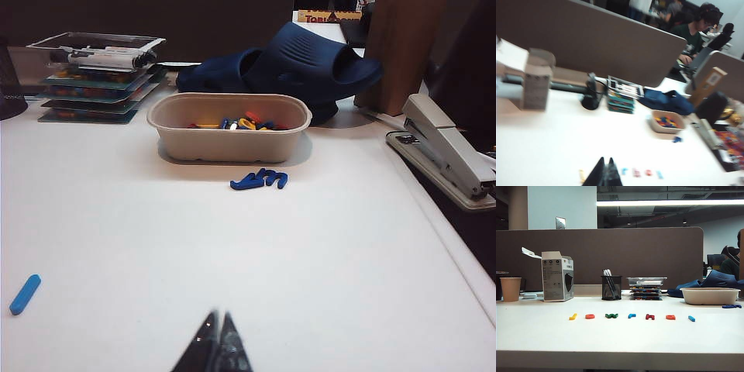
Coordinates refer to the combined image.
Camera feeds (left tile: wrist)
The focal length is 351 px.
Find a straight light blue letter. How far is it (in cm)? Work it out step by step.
Position in the image: (25, 292)
Edge pixels: (12, 313), (38, 274)
Apparent size = √((38 - 12)² + (313 - 274)²) = 47 px
Actual size ≈ 3.2 cm
Distance from the camera = focal length · actual size / apparent size = 351 · 3.2 / 47 = 23.9 cm
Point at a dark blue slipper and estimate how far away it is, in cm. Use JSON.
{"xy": [294, 63], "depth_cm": 46.5}
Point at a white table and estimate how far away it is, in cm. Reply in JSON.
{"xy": [326, 264], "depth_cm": 28.7}
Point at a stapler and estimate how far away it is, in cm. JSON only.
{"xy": [449, 151], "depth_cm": 36.4}
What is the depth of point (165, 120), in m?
0.441
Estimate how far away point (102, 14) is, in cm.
62.3
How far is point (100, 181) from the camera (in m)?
0.380
